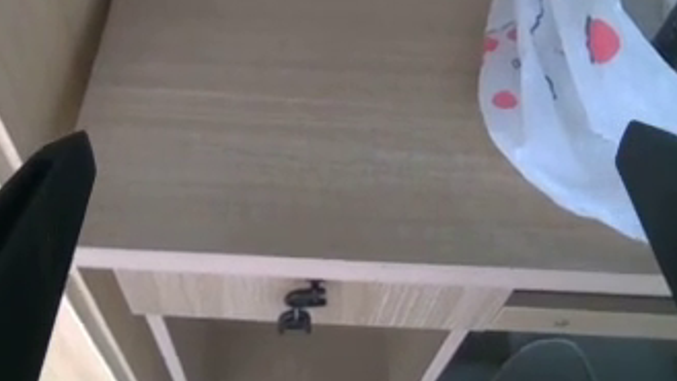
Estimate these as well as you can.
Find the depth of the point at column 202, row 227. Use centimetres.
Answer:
42.4 cm.
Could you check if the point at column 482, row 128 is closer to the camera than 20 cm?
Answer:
No.
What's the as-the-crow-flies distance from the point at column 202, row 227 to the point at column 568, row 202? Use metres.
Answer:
0.220 m.
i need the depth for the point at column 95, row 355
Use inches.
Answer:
26.9 in.
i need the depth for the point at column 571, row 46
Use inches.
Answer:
16.8 in.
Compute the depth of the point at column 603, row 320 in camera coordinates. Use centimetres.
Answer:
53.9 cm.
